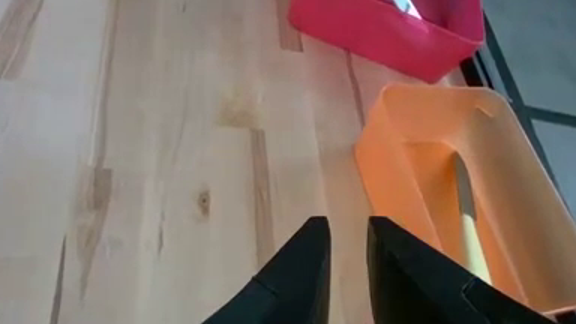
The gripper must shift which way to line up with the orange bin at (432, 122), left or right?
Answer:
right
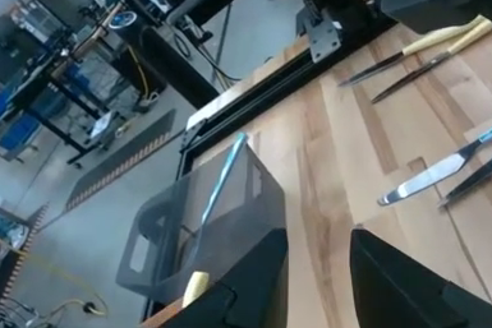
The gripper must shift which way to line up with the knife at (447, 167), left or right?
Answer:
right
